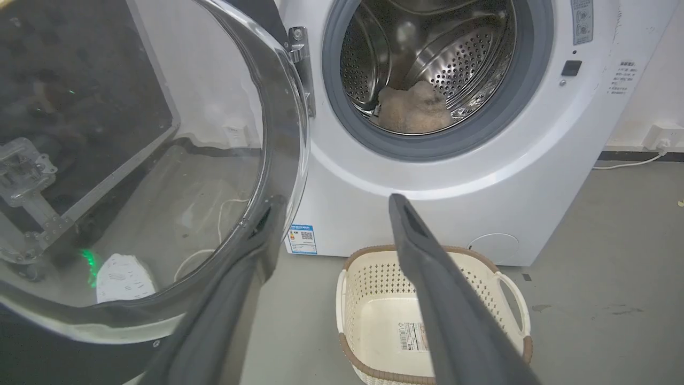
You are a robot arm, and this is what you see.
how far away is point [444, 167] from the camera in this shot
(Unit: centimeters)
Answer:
50.3 cm
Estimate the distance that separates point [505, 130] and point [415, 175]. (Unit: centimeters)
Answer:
17.3 cm
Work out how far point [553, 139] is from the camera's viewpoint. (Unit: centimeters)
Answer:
43.0 cm
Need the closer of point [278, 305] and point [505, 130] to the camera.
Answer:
point [505, 130]
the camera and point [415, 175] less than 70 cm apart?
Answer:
yes
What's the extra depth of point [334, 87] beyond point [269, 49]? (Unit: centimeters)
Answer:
20.8 cm
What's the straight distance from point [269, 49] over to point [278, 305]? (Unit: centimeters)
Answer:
57.0 cm
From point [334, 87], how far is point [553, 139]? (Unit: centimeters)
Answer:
38.1 cm
